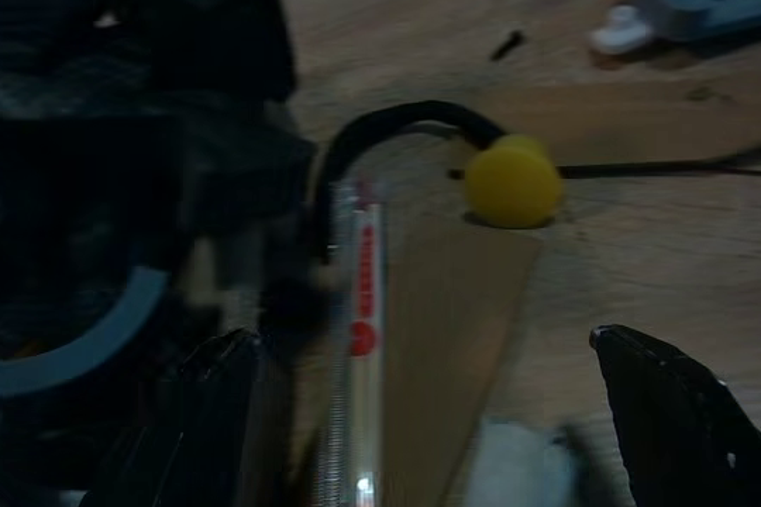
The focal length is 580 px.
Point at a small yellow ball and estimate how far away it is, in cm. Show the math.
Location: (512, 180)
Endpoints: (472, 209), (551, 163)
Apparent size = √((551 − 472)² + (209 − 163)²) = 91 px
True size ≈ 2.8 cm
Distance = focal length × true size ÷ apparent size = 580 × 2.8 ÷ 91 = 17.8 cm
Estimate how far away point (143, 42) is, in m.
0.133
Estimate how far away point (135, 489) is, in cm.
6.6
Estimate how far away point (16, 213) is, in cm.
12.4
